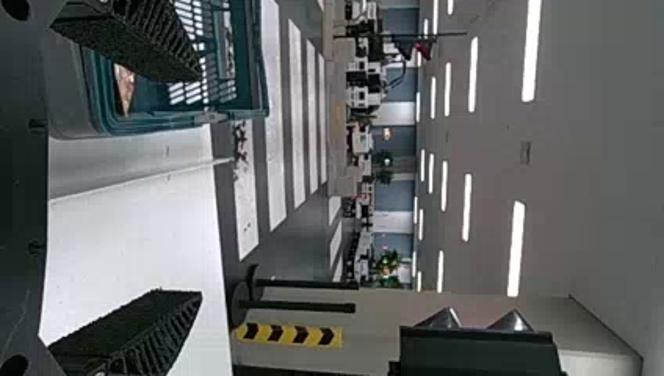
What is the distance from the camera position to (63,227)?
34.9 cm

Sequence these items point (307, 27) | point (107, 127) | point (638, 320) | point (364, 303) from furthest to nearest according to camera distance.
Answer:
1. point (307, 27)
2. point (364, 303)
3. point (638, 320)
4. point (107, 127)

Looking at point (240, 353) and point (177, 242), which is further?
point (240, 353)

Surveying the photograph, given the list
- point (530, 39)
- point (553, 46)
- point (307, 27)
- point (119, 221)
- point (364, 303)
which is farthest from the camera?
point (307, 27)

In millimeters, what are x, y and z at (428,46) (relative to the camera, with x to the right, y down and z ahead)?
(1738, -2538, 6116)

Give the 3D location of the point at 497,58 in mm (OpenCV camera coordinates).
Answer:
(2392, -1854, 4891)

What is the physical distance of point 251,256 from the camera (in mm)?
2846

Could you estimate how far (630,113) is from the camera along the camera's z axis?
2246mm

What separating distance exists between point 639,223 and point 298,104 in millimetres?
3490

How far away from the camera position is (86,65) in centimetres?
19.2

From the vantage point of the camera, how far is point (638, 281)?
84.82 inches

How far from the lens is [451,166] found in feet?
25.93

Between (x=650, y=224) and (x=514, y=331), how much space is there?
124.0 centimetres

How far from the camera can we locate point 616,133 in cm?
238.0

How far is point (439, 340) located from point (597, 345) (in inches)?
55.60

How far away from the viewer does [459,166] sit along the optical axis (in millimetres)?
7105

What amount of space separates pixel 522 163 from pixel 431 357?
3.12 m

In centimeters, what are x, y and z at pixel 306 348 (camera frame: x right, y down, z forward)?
(-18.9, 118.0, 246.0)

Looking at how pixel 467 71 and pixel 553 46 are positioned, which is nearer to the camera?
pixel 553 46

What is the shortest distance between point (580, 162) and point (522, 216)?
1.23 m

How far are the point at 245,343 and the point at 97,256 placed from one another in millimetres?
2424

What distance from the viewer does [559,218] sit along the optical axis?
10.198 ft

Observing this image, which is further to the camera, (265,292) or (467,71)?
(467,71)
